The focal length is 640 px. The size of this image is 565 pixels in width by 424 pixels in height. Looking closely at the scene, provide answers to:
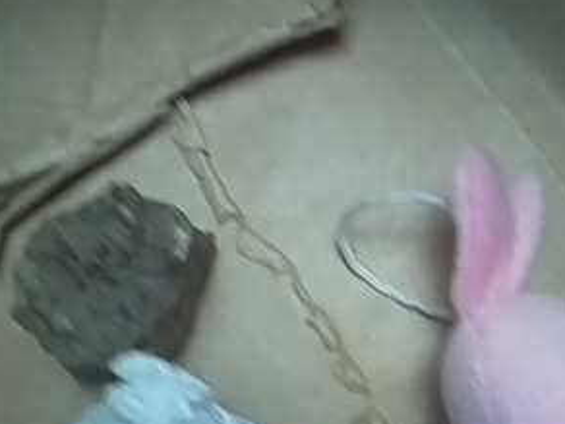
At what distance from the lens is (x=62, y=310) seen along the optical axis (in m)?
0.12

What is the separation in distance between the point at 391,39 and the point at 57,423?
0.11m

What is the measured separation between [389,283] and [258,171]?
0.125 feet

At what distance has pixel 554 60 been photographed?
0.14 m

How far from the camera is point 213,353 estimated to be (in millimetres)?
137

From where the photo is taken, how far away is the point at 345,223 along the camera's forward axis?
141 mm

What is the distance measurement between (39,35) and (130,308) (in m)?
0.07

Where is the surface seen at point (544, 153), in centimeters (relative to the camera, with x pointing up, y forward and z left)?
(1.4, 14.2, -5.9)

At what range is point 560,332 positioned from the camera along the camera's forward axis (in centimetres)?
10.0

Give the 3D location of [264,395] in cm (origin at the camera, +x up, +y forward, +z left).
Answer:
(-3.9, 13.5, 0.4)

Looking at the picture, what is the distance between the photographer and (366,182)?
14.3cm

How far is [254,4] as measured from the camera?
0.488 feet

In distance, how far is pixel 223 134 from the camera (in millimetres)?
147

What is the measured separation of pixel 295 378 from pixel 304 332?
0.033ft

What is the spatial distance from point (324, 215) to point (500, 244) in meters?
0.04

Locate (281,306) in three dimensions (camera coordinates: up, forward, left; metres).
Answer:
(-0.020, 0.138, 0.001)

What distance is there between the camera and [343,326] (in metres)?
0.14

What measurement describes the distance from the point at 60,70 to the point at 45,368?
66 mm
